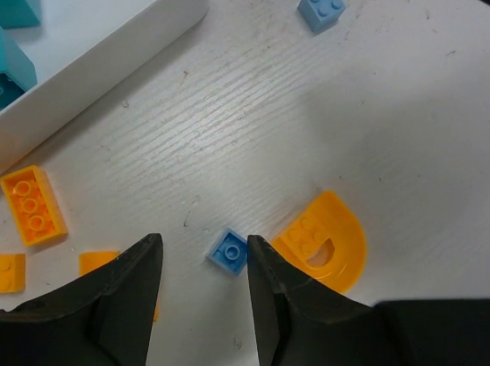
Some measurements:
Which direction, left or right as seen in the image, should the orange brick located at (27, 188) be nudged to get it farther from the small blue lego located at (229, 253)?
Left.
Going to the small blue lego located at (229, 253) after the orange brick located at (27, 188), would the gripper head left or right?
Right.
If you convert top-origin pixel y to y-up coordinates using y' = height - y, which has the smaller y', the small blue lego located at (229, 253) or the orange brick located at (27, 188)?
The small blue lego.
